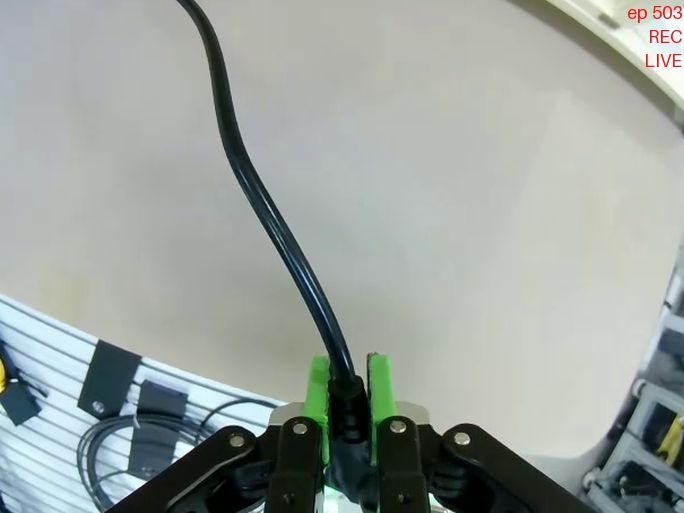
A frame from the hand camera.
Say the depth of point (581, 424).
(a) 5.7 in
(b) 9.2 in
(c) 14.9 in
(c)
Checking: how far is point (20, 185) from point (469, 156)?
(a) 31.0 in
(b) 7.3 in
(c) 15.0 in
(c)
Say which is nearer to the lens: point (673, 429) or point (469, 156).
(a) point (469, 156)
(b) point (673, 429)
(a)
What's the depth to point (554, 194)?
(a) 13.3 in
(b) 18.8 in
(a)
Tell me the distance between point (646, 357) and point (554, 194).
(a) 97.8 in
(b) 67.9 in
(b)
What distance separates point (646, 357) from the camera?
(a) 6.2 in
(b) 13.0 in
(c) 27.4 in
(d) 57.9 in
(d)
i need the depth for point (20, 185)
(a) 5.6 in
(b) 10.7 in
(b)
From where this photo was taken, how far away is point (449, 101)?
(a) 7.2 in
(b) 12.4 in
(b)
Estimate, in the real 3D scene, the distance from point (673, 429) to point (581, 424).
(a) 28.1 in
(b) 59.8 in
(b)
